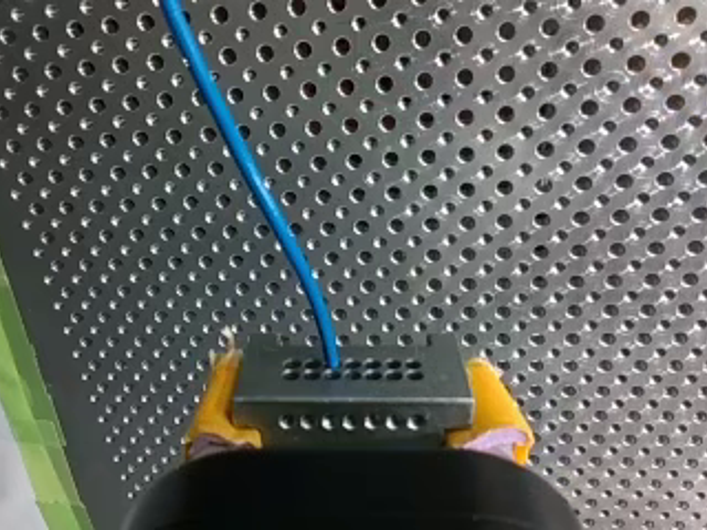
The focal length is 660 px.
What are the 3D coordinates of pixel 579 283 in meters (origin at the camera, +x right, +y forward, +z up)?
(0.131, 0.389, -0.011)

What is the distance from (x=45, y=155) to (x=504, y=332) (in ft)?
0.964

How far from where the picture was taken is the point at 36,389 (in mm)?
489

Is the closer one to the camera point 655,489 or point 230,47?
point 230,47

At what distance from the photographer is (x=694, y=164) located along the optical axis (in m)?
0.345

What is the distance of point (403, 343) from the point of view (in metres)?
0.428

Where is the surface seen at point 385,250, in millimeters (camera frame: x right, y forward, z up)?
(19, 392, 8)

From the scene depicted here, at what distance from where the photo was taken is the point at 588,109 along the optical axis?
0.341 meters

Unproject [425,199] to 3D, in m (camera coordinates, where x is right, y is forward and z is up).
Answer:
(0.040, 0.373, 0.036)

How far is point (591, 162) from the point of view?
0.351 metres

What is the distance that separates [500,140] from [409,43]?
0.069 metres

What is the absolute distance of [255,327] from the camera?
0.433 meters

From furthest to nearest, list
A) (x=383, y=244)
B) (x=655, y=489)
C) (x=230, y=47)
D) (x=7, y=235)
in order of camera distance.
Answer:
(x=655, y=489) > (x=7, y=235) > (x=383, y=244) > (x=230, y=47)

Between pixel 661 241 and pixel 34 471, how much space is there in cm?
49.4

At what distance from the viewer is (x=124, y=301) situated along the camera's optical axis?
0.436 m

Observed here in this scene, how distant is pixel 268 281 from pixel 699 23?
0.867ft

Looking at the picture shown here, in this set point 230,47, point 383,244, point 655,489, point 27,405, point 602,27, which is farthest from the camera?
point 27,405

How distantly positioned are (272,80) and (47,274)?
0.206m

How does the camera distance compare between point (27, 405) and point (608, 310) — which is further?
point (27, 405)

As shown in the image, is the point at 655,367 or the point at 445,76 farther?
the point at 655,367

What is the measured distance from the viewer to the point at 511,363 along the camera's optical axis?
1.377 ft

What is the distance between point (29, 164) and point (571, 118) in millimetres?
307

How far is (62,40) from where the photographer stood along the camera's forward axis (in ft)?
1.168
